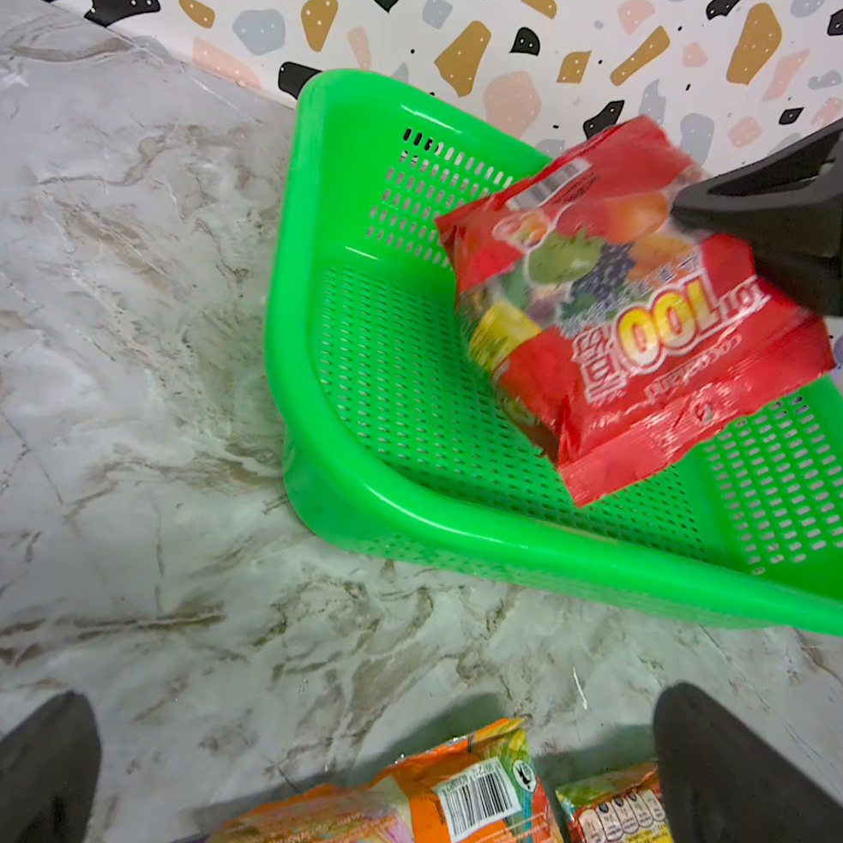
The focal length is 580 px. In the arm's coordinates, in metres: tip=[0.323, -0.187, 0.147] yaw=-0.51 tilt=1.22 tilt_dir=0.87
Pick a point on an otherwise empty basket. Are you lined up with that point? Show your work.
Otherwise empty basket: at (540, 559)
Where the gripper would land if it went straight down: (185, 816)
Gap right in the image ≈ 0.080 m
Gap up in the image ≈ 0.058 m
Image right, in the arm's axes = (cos(yaw), sin(yaw)) = (cos(-0.51), sin(-0.51)) = (0.873, -0.488)
Image up, in the arm's axes = (-sin(yaw), cos(yaw)) = (0.488, 0.873)
Move = gap right × image right + gap up × image up = 0.080 × (0.873, -0.488) + 0.058 × (0.488, 0.873) = (0.098, 0.012) m
Goal = tip + move = (0.323, -0.187) + (0.098, 0.012) = (0.421, -0.175) m
Length of the move = √(0.098² + 0.012²) = 0.099 m
Lined up (within 0.02 m)? 0.099 ≥ 0.02, so no
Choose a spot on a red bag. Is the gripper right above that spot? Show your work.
Red bag: at (629, 301)
Where the gripper would land if it went straight down: (185, 816)
Gap right in the image ≈ 0.119 m
Gap up in the image ≈ 0.157 m
Image right, in the arm's axes = (cos(yaw), sin(yaw)) = (cos(-0.51), sin(-0.51)) = (0.873, -0.488)
Image up, in the arm's axes = (-sin(yaw), cos(yaw)) = (0.488, 0.873)
Move = gap right × image right + gap up × image up = 0.119 × (0.873, -0.488) + 0.157 × (0.488, 0.873) = (0.181, 0.079) m
Goal = tip + move = (0.323, -0.187) + (0.181, 0.079) = (0.504, -0.108) m
Length of the move = √(0.181² + 0.079²) = 0.197 m
Lined up (within 0.02 m)? 0.197 ≥ 0.02, so no
